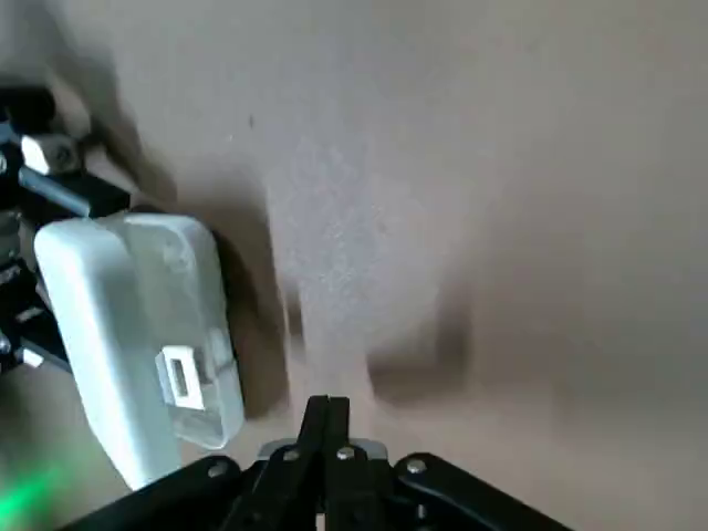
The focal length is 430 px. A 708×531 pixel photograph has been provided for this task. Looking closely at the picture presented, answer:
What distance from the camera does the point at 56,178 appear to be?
0.18m

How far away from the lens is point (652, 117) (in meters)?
0.10

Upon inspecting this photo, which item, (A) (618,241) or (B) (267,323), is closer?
(A) (618,241)

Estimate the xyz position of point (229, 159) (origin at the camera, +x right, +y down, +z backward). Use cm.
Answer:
(-4.8, -4.1, -16.4)

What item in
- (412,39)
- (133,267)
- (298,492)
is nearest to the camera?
(298,492)

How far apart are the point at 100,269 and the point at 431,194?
0.12m

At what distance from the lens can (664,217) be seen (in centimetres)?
10.6

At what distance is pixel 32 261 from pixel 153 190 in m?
0.10

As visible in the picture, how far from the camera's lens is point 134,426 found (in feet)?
0.54

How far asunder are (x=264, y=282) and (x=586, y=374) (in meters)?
0.12

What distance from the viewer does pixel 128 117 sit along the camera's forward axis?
18.2cm

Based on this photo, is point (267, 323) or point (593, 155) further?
point (267, 323)

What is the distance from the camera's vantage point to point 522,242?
0.12 metres

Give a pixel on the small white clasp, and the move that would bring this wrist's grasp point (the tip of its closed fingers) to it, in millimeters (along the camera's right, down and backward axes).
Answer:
[177,375], offset (-67, -9, -26)

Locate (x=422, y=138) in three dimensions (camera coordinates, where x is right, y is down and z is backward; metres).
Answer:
(0.020, -0.038, -0.128)

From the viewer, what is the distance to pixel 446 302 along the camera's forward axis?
0.14 m

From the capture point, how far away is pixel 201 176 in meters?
0.17

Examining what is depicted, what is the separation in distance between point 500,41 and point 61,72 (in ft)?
0.63
